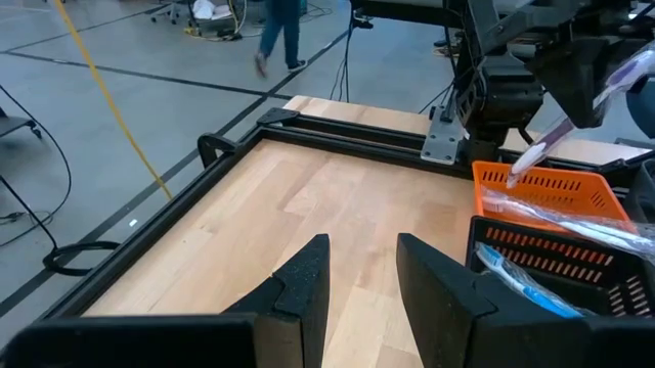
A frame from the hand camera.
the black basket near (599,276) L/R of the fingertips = right
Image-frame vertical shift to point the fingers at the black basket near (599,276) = down
